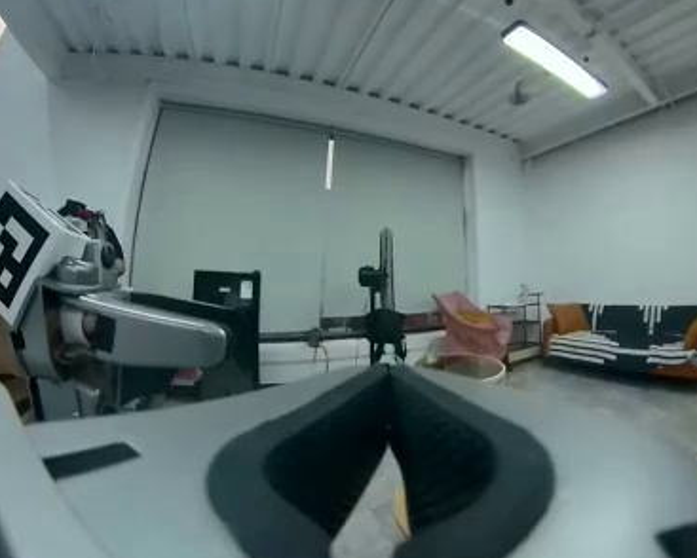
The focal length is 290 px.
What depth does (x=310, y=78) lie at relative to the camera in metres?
2.407

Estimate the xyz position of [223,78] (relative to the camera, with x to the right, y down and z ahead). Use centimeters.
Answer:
(-125.0, -179.9, 220.2)

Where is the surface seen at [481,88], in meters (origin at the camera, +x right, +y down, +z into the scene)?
(1.308, -1.902, 2.245)

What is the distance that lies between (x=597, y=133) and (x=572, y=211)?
1.043 meters

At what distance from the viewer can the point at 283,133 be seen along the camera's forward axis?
2.695 meters

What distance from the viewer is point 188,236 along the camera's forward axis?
8.197 ft

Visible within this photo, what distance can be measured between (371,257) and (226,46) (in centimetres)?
246.8

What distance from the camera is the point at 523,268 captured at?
339.8cm

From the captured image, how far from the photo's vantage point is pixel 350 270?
2.967m

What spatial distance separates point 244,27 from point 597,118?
12.476 ft

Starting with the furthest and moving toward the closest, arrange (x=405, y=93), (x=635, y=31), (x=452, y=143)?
(x=452, y=143) > (x=405, y=93) > (x=635, y=31)

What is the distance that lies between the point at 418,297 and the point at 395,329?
555 mm

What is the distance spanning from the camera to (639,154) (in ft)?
6.293

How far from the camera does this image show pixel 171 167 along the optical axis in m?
2.405

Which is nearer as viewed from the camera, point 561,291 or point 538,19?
point 538,19

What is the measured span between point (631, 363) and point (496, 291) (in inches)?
68.14

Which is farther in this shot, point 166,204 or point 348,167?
point 348,167

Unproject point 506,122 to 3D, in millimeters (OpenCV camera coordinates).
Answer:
(1924, -1900, 2813)

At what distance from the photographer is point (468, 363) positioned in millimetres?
1990

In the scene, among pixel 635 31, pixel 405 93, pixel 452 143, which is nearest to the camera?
pixel 635 31

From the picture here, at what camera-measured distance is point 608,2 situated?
87.6 centimetres

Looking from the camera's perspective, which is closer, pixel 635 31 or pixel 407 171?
pixel 635 31

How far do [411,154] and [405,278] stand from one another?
148.5 cm
